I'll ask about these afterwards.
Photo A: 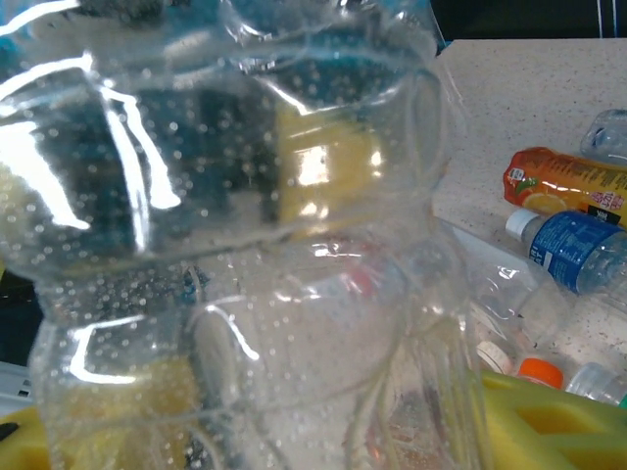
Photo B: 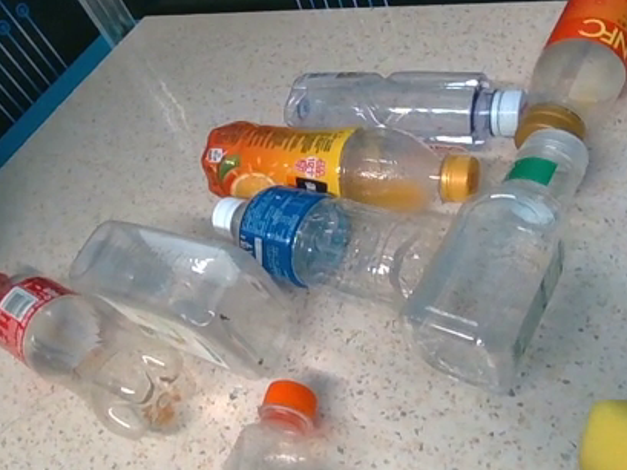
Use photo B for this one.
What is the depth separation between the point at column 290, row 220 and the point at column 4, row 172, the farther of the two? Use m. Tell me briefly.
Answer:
Around 0.294 meters, I think.
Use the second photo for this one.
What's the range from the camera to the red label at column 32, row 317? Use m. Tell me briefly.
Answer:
Roughly 0.402 meters.
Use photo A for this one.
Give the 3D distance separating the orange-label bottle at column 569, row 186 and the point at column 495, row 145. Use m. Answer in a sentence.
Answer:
It's about 0.175 meters.
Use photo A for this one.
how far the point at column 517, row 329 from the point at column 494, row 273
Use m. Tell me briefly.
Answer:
Looks like 0.046 meters.
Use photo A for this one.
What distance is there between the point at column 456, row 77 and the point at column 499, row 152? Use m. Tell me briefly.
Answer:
Approximately 0.226 meters.
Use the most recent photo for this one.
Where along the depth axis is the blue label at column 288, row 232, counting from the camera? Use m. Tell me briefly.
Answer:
Estimated at 0.377 meters.
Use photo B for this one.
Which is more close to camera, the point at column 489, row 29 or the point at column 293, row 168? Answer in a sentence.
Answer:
The nearer one is the point at column 293, row 168.
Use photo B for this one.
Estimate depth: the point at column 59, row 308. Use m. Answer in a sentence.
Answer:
The point at column 59, row 308 sits about 0.409 meters away.
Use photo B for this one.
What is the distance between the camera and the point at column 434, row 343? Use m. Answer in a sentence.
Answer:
The depth is 0.315 meters.
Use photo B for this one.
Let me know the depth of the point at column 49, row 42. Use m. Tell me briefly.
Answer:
0.783 meters, roughly.
